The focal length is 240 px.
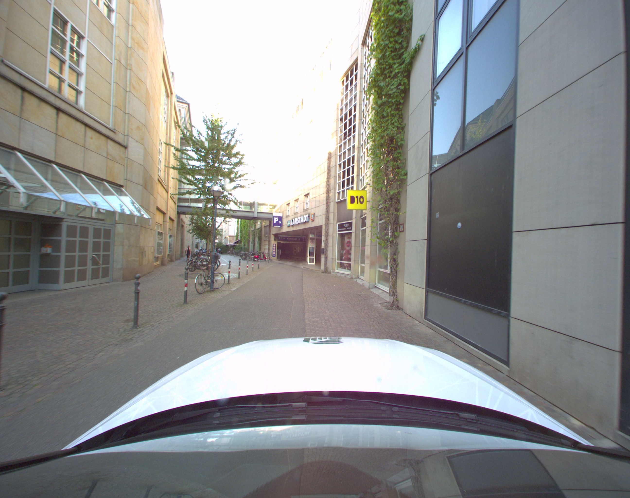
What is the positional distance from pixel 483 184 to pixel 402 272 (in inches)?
120

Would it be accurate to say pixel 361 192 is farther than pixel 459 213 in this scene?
Yes

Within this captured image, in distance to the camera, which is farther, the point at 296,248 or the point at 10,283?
the point at 296,248

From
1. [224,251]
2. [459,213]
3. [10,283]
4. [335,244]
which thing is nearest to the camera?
[459,213]

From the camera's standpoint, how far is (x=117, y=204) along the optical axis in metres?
8.58

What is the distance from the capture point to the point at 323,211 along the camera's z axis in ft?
54.1

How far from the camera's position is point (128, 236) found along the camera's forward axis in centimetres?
991

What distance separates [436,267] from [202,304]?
20.5ft

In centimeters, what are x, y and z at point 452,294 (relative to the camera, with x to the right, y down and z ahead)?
(225, 78, 398)

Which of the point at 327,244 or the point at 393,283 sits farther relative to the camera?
the point at 327,244

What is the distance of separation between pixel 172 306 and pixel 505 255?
7289 millimetres

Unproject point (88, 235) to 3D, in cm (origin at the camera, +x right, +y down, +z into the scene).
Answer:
(-829, -42, 846)

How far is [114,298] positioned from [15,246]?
3357 millimetres

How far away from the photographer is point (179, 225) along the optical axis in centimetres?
2663

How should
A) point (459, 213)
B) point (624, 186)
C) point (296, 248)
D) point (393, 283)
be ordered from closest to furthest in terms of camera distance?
point (624, 186) → point (459, 213) → point (393, 283) → point (296, 248)

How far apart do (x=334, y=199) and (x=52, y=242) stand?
12.7 meters

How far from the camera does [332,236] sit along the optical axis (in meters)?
15.3

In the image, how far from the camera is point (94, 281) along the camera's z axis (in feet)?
28.9

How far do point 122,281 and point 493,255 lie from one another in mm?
12170

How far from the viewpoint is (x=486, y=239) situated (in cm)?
326

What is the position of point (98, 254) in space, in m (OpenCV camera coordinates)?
(-8.38, 0.26, 8.95)

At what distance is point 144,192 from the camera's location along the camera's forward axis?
37.0 ft

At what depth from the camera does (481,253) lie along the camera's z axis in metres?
3.32
